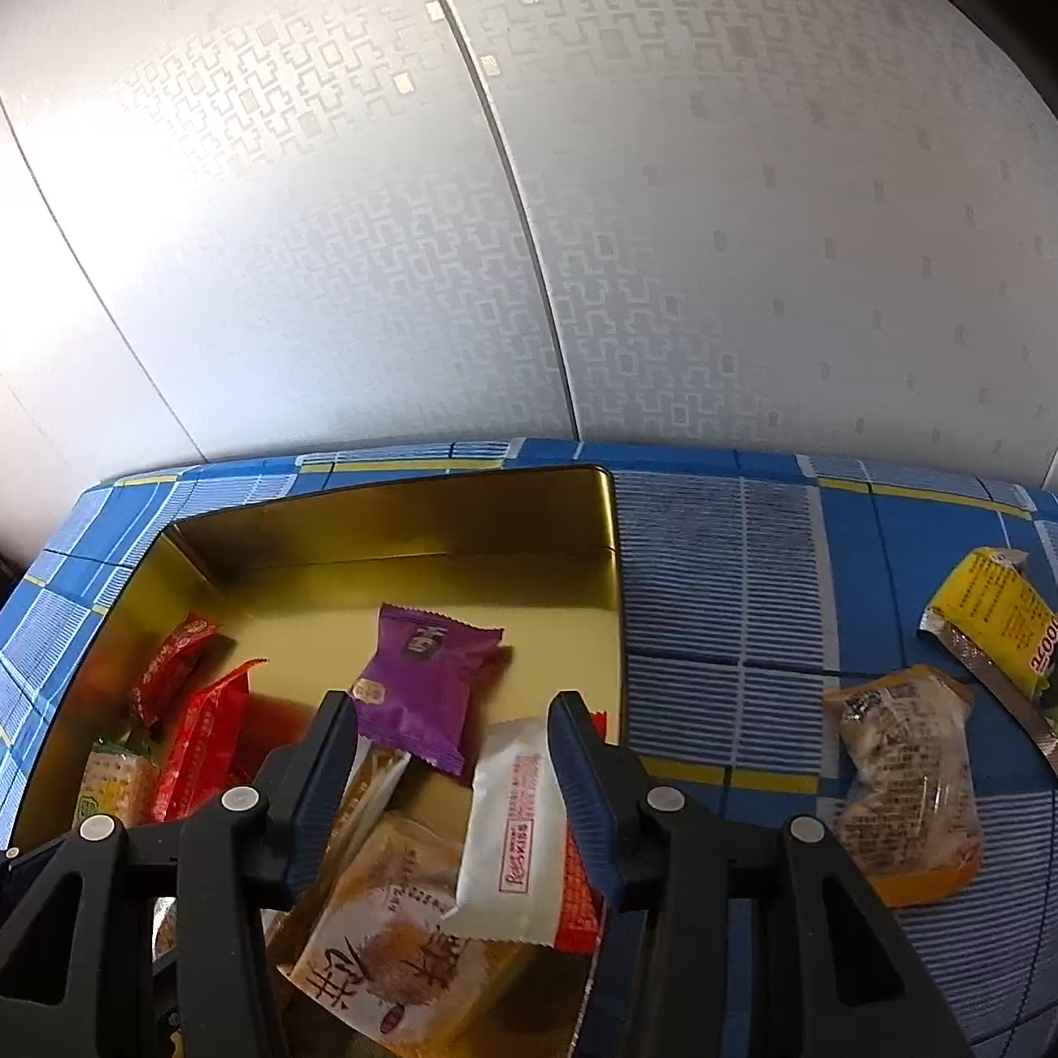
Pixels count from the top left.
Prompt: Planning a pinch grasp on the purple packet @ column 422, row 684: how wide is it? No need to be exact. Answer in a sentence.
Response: The width across the purple packet @ column 422, row 684 works out to 2 inches.

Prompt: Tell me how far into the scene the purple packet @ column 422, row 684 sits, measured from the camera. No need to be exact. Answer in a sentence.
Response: From the lens, the purple packet @ column 422, row 684 is about 8 inches away.

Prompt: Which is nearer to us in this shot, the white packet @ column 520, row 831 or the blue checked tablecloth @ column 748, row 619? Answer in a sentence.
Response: Of the white packet @ column 520, row 831 and the blue checked tablecloth, the shallower in depth is the white packet.

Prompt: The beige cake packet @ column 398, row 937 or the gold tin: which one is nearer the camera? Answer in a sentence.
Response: For the beige cake packet @ column 398, row 937 versus the gold tin, closer to the camera is the beige cake packet.

